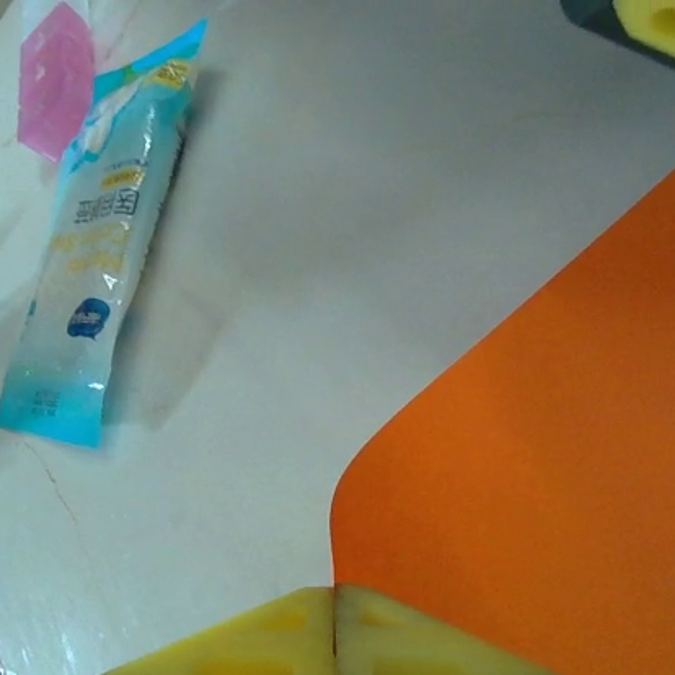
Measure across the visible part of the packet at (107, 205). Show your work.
Physical span ≈ 17.0 cm
Edges: (44, 436), (149, 54)
Span in the image = √((149 - 44)² + (436 - 54)²) = 396 px
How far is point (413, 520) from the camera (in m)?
0.154
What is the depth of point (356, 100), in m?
0.213
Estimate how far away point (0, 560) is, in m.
0.251
